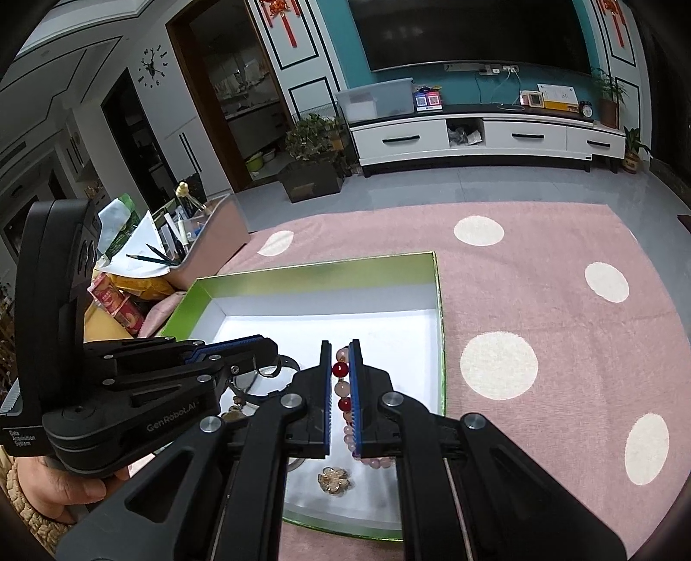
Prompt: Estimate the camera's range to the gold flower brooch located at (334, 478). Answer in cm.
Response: It's about 15.3 cm away.

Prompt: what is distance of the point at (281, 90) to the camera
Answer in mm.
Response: Somewhere near 1627 mm.

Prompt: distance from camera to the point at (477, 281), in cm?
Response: About 26.7 cm.

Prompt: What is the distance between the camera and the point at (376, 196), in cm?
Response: Its depth is about 149.3 cm.

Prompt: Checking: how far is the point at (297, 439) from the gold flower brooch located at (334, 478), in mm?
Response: Roughly 130 mm.

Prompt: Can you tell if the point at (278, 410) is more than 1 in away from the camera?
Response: Yes.

